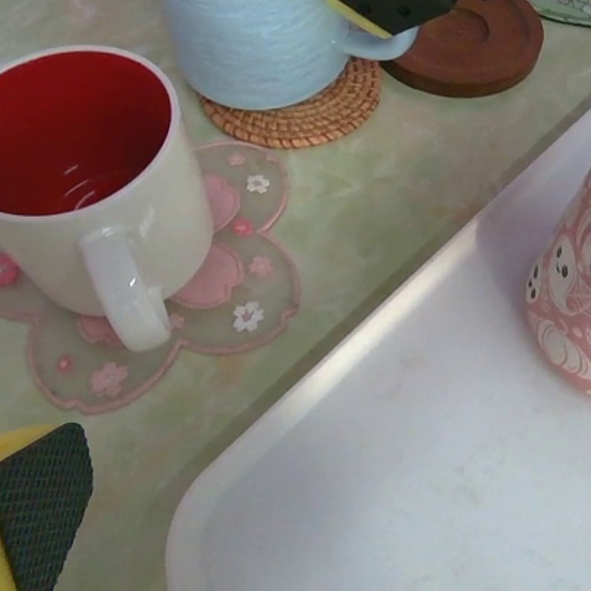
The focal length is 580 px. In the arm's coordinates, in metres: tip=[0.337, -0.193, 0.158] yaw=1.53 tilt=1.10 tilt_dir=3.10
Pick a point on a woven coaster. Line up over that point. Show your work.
Woven coaster: at (315, 114)
Spot straight below the gripper: (355, 529)
Gap right in the image ≈ -0.027 m
Gap up in the image ≈ 0.206 m
Image right, in the arm's axes = (cos(yaw), sin(yaw)) = (cos(1.53), sin(1.53)) = (0.041, 0.999)
Image up, in the arm's axes = (-sin(yaw), cos(yaw)) = (-0.999, 0.041)
Move = gap right × image right + gap up × image up = -0.027 × (0.041, 0.999) + 0.206 × (-0.999, 0.041) = (-0.207, -0.019) m
New position = tip + move = (0.337, -0.193) + (-0.207, -0.019) = (0.130, -0.212) m
Distance to move = √((-0.207)² + (-0.019)²) = 0.208 m
Lined up before moving (within 0.02 m)? 0.208 ≥ 0.02, so no
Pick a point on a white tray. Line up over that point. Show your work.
White tray: at (401, 476)
Spot straight below the gripper: (355, 529)
Gap right in the image ≈ 0.017 m
Gap up in the image ≈ 0.020 m
Image right, in the arm's axes = (cos(yaw), sin(yaw)) = (cos(1.53), sin(1.53)) = (0.041, 0.999)
Image up, in the arm's axes = (-sin(yaw), cos(yaw)) = (-0.999, 0.041)
Move = gap right × image right + gap up × image up = 0.017 × (0.041, 0.999) + 0.020 × (-0.999, 0.041) = (-0.019, 0.018) m
New position = tip + move = (0.337, -0.193) + (-0.019, 0.018) = (0.318, -0.175) m
Distance to move = √((-0.019)² + 0.018²) = 0.026 m
Lined up before moving (within 0.02 m)? 0.026 ≥ 0.02, so no
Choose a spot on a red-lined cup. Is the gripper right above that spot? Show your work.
Red-lined cup: at (66, 182)
Spot straight below the gripper: (355, 529)
Gap right in the image ≈ -0.137 m
Gap up in the image ≈ 0.137 m
Image right, in the arm's axes = (cos(yaw), sin(yaw)) = (cos(1.53), sin(1.53)) = (0.041, 0.999)
Image up, in the arm's axes = (-sin(yaw), cos(yaw)) = (-0.999, 0.041)
Move = gap right × image right + gap up × image up = -0.137 × (0.041, 0.999) + 0.137 × (-0.999, 0.041) = (-0.142, -0.131) m
New position = tip + move = (0.337, -0.193) + (-0.142, -0.131) = (0.195, -0.324) m
Distance to move = √((-0.142)² + (-0.131)²) = 0.193 m
Lined up (within 0.02 m)? 0.193 ≥ 0.02, so no
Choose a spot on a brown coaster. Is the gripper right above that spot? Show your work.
Brown coaster: at (489, 43)
Spot straight below the gripper: (355, 529)
Gap right in the image ≈ 0.076 m
Gap up in the image ≈ 0.270 m
Image right, in the arm's axes = (cos(yaw), sin(yaw)) = (cos(1.53), sin(1.53)) = (0.041, 0.999)
Image up, in the arm's axes = (-sin(yaw), cos(yaw)) = (-0.999, 0.041)
Move = gap right × image right + gap up × image up = 0.076 × (0.041, 0.999) + 0.270 × (-0.999, 0.041) = (-0.267, 0.087) m
New position = tip + move = (0.337, -0.193) + (-0.267, 0.087) = (0.070, -0.106) m
Distance to move = √((-0.267)² + 0.087²) = 0.281 m
Lined up (within 0.02 m)? 0.281 ≥ 0.02, so no
